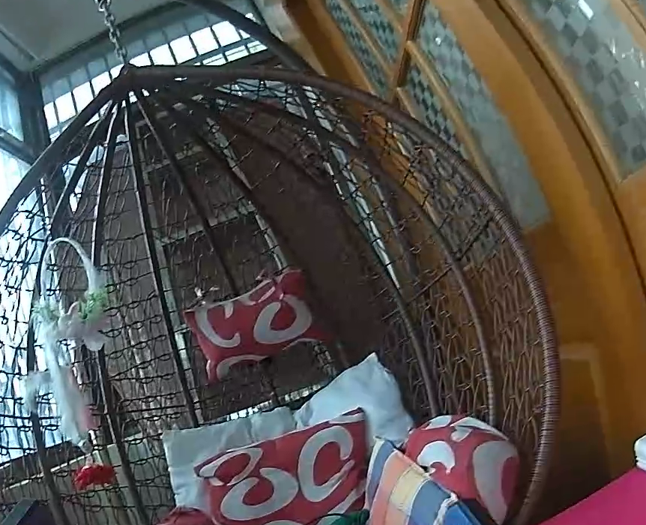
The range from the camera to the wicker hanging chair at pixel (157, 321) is 108.3 centimetres.
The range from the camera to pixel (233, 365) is 107.0 centimetres.
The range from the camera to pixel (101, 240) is 94.5 centimetres.
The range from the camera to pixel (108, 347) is 99.6 centimetres.
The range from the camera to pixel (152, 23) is 205.4 centimetres.
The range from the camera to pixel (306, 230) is 113.9 centimetres.
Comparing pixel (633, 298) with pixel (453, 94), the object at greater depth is pixel (453, 94).
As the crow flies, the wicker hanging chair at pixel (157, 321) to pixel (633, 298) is 100.7 centimetres.
